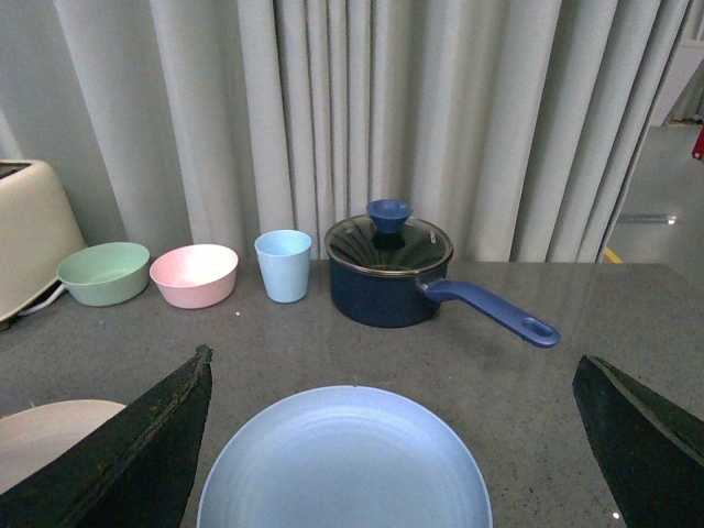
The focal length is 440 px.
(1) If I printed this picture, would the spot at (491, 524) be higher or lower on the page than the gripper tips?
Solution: In the picture, the spot at (491, 524) appears lower than the gripper tips.
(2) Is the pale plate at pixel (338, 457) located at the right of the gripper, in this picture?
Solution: no
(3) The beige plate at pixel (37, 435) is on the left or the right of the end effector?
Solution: It's left for the beige plate at pixel (37, 435).
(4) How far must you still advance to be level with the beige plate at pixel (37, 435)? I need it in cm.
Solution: Roughly 19cm ahead of the tips.
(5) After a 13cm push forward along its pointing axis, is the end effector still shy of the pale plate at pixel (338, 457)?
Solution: yes
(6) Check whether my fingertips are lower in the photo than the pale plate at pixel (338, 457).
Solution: No.
